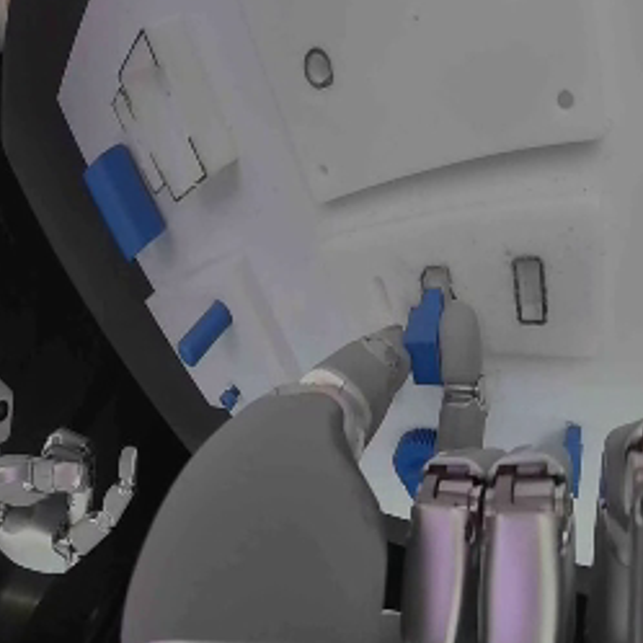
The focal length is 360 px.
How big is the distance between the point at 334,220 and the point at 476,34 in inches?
3.44

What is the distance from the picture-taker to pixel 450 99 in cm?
9.9

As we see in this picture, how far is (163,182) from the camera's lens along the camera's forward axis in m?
0.189

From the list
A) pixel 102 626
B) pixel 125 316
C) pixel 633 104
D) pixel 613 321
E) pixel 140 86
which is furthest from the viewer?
pixel 102 626

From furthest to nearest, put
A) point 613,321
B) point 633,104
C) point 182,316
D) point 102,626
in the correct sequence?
point 102,626 > point 182,316 > point 613,321 > point 633,104

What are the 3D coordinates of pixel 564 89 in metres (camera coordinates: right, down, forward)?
(0.062, -0.055, 0.077)

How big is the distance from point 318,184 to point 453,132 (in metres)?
0.059

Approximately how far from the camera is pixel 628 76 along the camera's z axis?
0.068m

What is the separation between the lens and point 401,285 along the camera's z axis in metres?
0.145

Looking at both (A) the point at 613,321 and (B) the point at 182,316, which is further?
(B) the point at 182,316

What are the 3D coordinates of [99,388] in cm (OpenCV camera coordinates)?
(-55.5, 10.7, 80.1)

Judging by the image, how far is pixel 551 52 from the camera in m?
0.075

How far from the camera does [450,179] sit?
0.119 metres

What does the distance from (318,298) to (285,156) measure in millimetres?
61

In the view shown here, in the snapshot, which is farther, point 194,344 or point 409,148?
point 194,344

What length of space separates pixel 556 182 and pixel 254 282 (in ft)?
0.530

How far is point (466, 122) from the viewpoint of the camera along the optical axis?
9.9 cm

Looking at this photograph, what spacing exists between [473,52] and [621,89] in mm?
43

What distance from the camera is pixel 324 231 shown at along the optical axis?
165 mm

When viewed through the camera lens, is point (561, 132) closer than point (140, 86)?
Yes

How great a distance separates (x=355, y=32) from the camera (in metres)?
0.106

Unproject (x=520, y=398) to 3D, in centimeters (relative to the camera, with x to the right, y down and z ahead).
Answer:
(8.9, 2.6, 14.2)

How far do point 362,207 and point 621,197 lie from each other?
0.317 feet
